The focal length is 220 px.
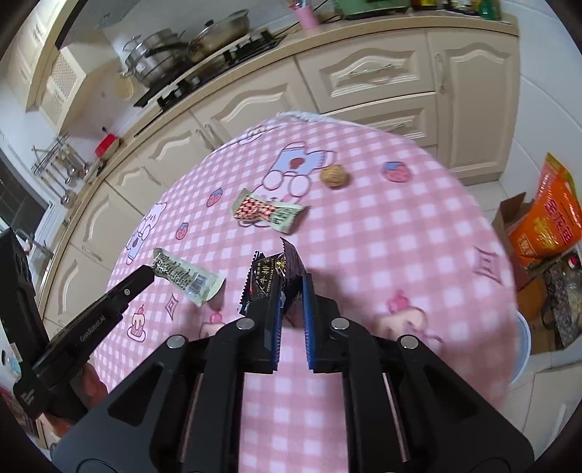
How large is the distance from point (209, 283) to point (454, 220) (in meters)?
0.221

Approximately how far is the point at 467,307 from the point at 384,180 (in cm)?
13.2

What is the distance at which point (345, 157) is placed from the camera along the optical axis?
0.768ft

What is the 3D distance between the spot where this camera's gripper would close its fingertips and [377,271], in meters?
0.064

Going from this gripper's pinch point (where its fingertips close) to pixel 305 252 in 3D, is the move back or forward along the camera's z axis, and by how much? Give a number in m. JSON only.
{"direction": "forward", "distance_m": 0.058}

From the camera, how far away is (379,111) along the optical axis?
631 mm

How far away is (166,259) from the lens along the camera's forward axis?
188mm

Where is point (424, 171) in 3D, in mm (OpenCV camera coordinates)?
(123, -49, 179)

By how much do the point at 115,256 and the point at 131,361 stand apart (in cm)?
112.5

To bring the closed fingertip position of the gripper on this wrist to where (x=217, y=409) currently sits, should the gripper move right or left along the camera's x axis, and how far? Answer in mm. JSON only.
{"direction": "left", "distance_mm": 20}

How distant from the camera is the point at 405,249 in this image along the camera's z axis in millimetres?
150

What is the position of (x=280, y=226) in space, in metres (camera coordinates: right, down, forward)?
(-0.011, 0.002, 0.202)

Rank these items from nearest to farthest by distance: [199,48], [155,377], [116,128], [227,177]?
[155,377]
[227,177]
[199,48]
[116,128]

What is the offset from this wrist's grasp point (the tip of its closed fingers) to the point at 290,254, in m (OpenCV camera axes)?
(-0.002, -0.018, 0.005)

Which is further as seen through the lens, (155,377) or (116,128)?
(116,128)

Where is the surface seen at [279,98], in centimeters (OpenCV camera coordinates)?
(-4.2, -39.6, 63.1)

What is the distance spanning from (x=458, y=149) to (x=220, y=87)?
910 millimetres

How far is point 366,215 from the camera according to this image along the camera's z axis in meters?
0.182

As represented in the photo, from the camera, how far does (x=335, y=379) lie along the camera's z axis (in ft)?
0.388

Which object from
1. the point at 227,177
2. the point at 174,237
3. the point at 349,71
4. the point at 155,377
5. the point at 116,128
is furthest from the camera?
the point at 116,128

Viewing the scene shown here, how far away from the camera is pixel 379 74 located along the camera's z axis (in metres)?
0.524

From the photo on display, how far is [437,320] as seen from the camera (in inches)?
4.41

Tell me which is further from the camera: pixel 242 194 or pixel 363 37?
pixel 363 37

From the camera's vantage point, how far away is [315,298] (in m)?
0.098

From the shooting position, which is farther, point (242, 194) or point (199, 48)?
point (199, 48)

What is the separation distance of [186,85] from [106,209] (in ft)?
2.759

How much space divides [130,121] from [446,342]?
1.920 m
